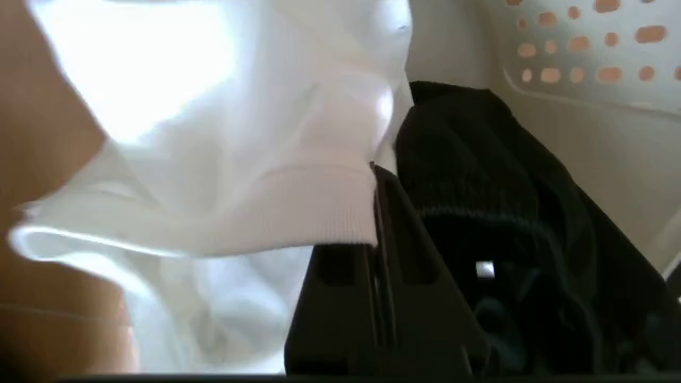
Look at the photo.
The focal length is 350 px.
- Straight-line distance, the spot at pixel (x=633, y=99) to the spot at pixel (x=114, y=348)? Give it in inches.
- 28in.
- Straight-line distance, the spot at pixel (x=46, y=55) to the spot at pixel (x=624, y=56)? Give it in inches.
- 25in.
- Straight-line distance, the spot at pixel (x=498, y=70) to the spot at pixel (x=611, y=90)? Give it in inches.
- 5in.
